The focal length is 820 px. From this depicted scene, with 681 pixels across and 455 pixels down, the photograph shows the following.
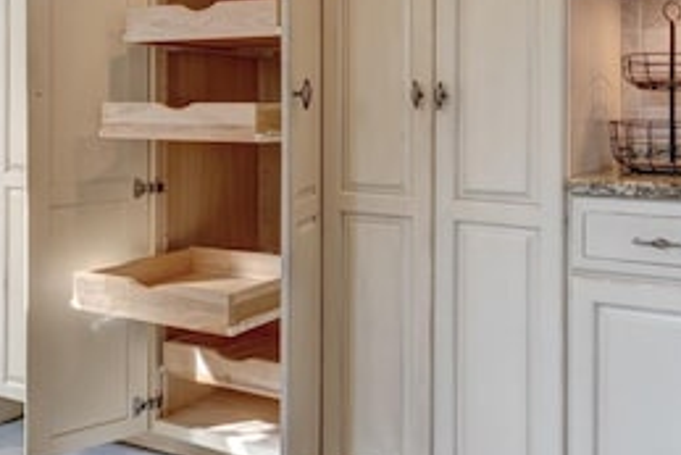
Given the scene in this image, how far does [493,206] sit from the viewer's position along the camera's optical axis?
1905 mm

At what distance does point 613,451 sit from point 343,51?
115 centimetres

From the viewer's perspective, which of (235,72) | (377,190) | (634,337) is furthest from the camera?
(235,72)

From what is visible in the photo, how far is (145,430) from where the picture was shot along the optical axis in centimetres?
259

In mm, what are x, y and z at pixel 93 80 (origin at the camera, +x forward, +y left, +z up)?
(2394, 689, 426)

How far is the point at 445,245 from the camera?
199 centimetres

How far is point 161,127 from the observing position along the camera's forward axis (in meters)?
2.25

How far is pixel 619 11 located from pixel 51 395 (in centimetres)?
186

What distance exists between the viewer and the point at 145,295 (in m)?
2.26

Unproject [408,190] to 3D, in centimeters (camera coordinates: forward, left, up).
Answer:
(202, -18, 10)

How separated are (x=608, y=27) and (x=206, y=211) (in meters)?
1.41

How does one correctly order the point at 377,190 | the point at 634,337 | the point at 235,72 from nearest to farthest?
1. the point at 634,337
2. the point at 377,190
3. the point at 235,72

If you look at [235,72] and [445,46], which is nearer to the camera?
[445,46]

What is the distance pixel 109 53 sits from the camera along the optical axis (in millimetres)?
2412

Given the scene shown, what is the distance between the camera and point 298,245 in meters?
1.95

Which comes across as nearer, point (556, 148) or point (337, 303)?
point (556, 148)

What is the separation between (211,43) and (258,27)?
1.46 ft

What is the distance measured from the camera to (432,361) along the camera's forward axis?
2.04 metres

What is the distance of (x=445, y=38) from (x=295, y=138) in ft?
1.42

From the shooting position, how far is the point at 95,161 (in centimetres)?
244

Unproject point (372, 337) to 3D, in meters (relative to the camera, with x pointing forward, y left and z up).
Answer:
(2.13, -0.09, -0.27)

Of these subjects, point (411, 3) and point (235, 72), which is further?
point (235, 72)

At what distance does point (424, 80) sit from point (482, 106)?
0.17 metres
